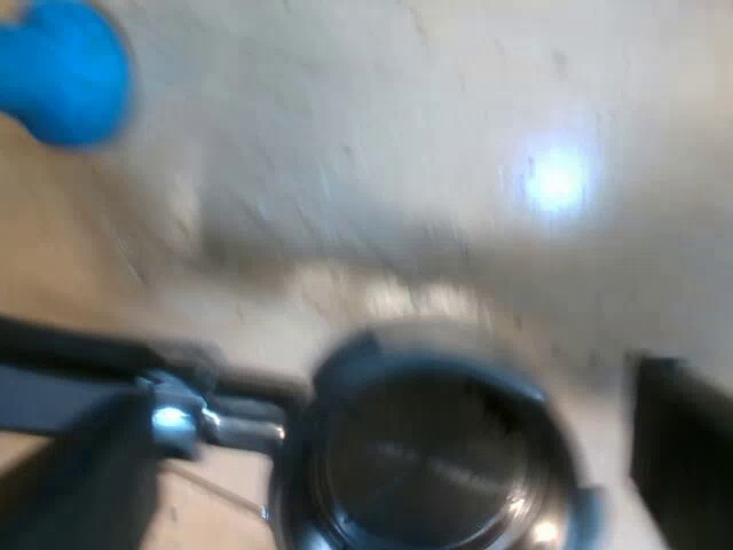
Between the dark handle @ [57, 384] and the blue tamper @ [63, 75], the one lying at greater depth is the blue tamper.
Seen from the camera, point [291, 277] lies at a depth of 0.248 metres.
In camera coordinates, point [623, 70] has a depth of 0.197 metres.
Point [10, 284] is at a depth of 0.294 metres.
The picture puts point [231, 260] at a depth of 0.255 metres.
